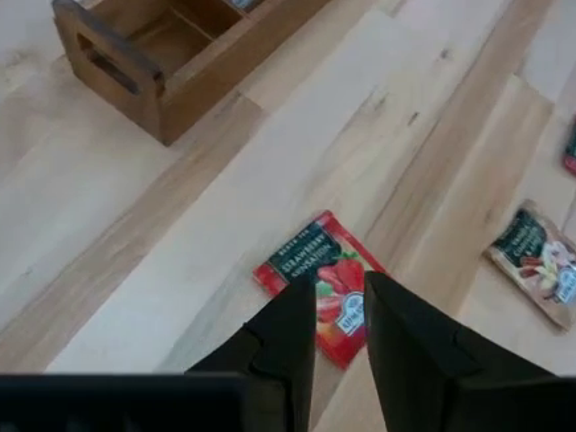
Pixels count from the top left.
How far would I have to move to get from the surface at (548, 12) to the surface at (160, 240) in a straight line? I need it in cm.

approx. 41.5 centimeters

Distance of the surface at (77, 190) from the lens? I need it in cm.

approx. 25.4 centimeters

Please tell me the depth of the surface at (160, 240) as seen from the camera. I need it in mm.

approx. 252 millimeters

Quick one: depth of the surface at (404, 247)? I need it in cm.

approx. 28.0 centimeters

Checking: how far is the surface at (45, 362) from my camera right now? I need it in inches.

approx. 8.6 inches

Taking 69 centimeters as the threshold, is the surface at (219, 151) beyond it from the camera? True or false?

false

